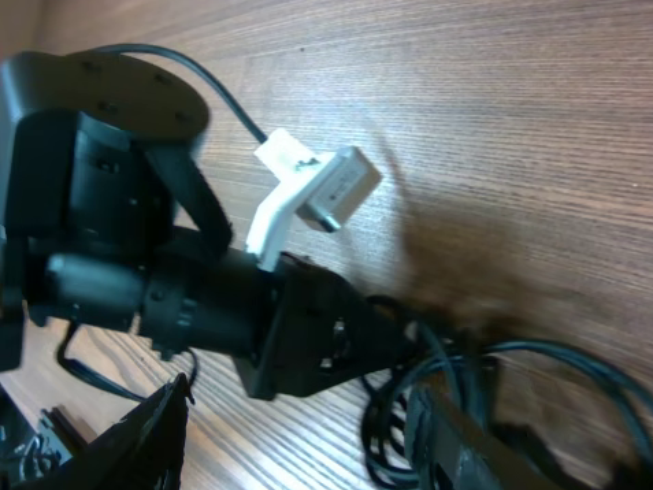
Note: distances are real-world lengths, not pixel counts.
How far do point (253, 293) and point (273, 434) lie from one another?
0.576 feet

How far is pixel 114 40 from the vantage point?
591mm

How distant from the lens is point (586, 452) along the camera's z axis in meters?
0.22

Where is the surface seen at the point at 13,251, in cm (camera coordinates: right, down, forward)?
(-11.8, 0.2, 16.0)

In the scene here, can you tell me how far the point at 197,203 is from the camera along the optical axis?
0.589 ft

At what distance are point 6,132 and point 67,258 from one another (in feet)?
0.20

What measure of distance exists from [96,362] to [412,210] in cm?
42.9

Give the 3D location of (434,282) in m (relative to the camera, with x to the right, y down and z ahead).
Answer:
(0.067, 0.023, 0.279)

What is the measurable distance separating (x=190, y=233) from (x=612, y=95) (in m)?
0.23

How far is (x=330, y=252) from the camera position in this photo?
0.33 meters

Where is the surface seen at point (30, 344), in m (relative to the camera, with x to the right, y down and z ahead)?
(-0.443, 0.149, 0.636)

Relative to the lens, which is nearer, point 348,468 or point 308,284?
point 308,284

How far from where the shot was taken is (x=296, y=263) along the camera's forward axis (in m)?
0.22

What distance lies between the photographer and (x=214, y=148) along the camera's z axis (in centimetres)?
42.7

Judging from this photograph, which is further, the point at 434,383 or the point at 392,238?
the point at 392,238

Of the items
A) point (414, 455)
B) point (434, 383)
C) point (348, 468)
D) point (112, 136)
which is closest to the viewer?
point (414, 455)

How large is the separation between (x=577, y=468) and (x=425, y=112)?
0.22 meters

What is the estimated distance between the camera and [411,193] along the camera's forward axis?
11.67 inches

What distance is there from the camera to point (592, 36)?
0.24 m

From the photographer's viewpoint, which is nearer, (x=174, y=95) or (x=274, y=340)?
(x=174, y=95)

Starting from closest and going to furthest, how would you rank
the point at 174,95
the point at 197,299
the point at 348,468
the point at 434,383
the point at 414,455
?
the point at 414,455 < the point at 174,95 < the point at 197,299 < the point at 434,383 < the point at 348,468

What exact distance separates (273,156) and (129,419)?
0.614ft

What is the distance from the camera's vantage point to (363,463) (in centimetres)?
29.3
